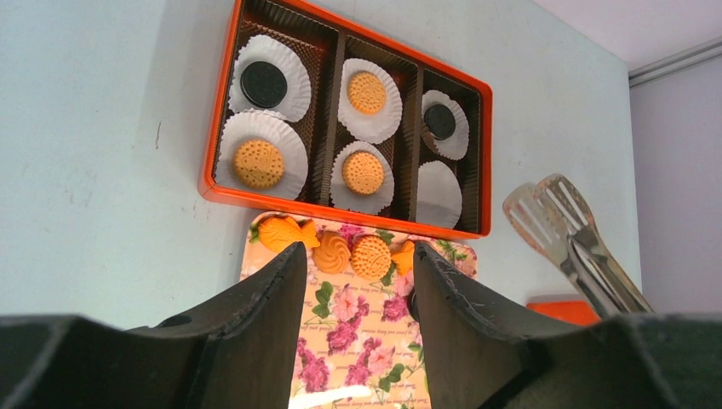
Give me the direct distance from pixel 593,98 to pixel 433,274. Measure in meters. Roughly 0.77 meters.
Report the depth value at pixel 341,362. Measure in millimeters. Roughly 378 millimeters.
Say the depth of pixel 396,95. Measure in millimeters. Roughly 437 millimeters.
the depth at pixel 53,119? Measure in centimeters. Roughly 29 centimeters.
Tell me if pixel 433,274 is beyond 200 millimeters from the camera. No.
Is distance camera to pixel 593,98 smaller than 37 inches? Yes.
